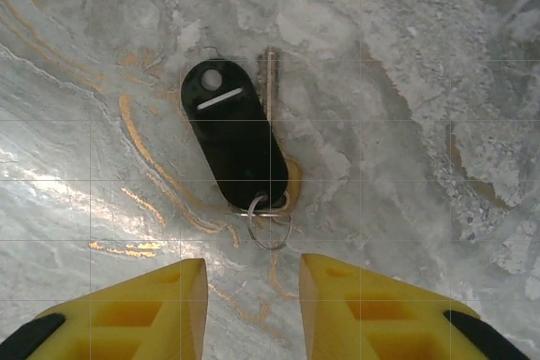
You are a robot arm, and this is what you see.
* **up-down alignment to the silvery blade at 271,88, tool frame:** 0.04 m up
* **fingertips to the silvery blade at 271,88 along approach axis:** 0.04 m
